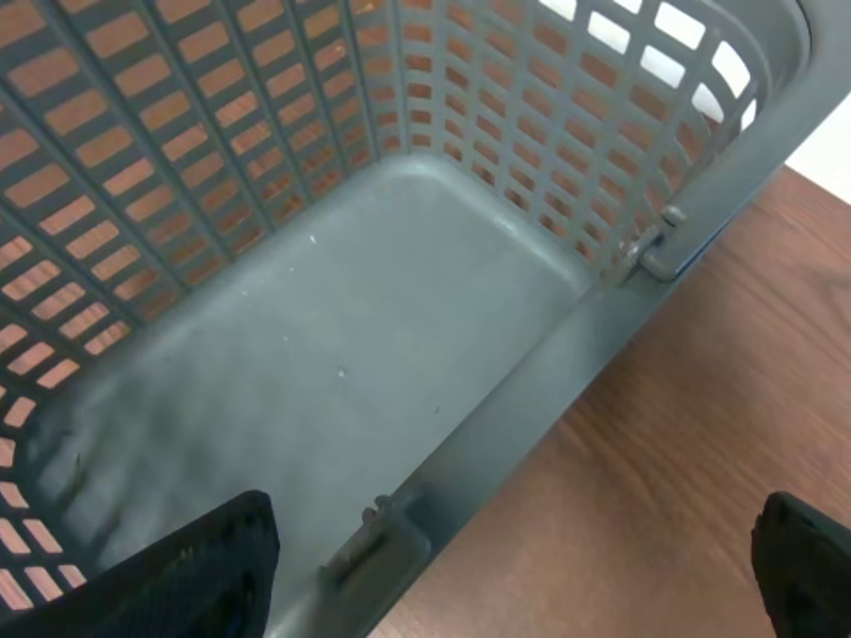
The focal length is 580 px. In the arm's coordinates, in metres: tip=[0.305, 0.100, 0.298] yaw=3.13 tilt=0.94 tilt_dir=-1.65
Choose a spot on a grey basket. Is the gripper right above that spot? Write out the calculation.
Grey basket: at (470, 165)
Spot straight below the gripper: (464, 593)
Offset right in the image ~ -0.013 m
Offset up in the image ~ 0.304 m
Image right, in the arm's axes = (cos(yaw), sin(yaw)) = (cos(3.13), sin(3.13)) = (-1.000, 0.012)
Image up, in the arm's axes = (-sin(yaw), cos(yaw)) = (-0.012, -1.000)
Move = offset right * image right + offset up * image up = -0.013 * (-1.000, 0.012) + 0.304 * (-0.012, -1.000) = (0.009, -0.304) m
New position = tip + move = (0.305, 0.100) + (0.009, -0.304) = (0.314, -0.204) m
Distance to move = sqrt(0.009**2 + (-0.304)**2) = 0.304 m
Lined up (within 0.02 m)? 0.304 >= 0.02, so no
